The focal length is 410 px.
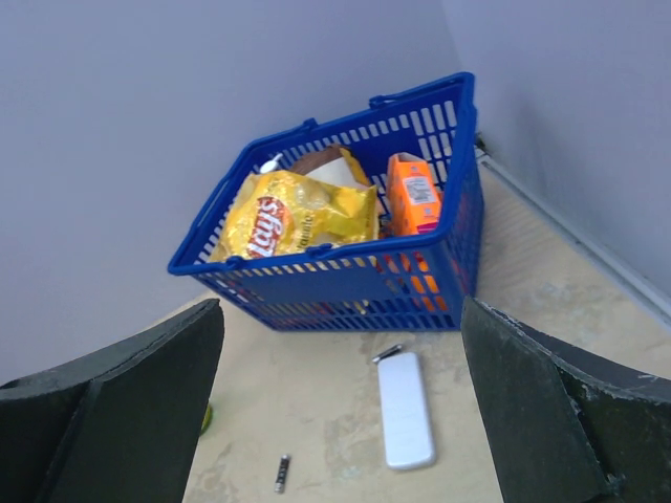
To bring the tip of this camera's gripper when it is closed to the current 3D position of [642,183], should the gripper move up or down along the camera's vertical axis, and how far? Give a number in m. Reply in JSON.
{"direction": "up", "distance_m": 0.086}

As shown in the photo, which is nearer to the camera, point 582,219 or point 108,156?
point 582,219

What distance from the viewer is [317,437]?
519 millimetres

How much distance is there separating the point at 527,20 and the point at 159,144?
1.820 feet

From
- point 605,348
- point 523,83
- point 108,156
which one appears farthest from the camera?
point 108,156

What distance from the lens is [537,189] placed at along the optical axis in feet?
2.04

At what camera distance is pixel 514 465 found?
10.3 centimetres

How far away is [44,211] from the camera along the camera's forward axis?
0.69 meters

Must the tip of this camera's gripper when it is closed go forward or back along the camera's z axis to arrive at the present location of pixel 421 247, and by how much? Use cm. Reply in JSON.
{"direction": "forward", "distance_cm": 22.4}

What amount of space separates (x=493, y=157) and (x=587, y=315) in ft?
1.23

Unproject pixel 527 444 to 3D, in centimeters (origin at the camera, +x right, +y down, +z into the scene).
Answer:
(4.3, 4.4, 9.5)

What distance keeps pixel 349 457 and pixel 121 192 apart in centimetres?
56.6

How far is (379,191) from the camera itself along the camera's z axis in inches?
26.38

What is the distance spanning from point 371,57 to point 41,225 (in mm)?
630

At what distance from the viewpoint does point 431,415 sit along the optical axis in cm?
47.0

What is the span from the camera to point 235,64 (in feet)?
2.06

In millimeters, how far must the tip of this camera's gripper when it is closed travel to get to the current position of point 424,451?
348

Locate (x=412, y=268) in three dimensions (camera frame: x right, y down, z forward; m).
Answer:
(0.070, 0.011, 0.420)

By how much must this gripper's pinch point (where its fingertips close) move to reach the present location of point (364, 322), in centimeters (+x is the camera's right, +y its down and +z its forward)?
(2.9, 6.9, 40.8)

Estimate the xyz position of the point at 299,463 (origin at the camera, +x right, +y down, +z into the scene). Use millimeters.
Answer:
(-55, 255, 507)

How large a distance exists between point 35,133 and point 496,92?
2.279 ft

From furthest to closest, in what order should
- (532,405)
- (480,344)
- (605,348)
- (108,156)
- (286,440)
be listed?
1. (108,156)
2. (286,440)
3. (605,348)
4. (480,344)
5. (532,405)

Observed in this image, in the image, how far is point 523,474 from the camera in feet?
0.32

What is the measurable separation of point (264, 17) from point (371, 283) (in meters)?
0.43

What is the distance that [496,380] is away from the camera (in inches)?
4.49

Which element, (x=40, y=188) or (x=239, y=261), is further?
(x=40, y=188)
